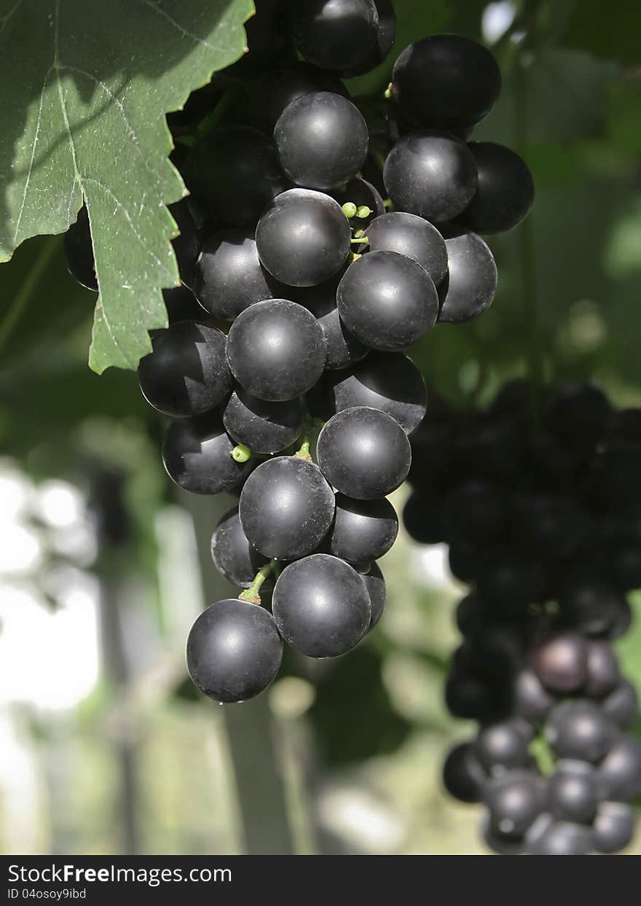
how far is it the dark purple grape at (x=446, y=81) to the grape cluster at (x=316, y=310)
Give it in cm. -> 4.4 cm
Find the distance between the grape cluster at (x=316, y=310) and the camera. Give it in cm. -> 25.1 cm
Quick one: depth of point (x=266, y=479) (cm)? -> 24.6 cm
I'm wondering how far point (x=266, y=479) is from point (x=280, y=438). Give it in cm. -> 0.8 cm
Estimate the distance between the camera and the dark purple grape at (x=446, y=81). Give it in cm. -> 25.1 cm
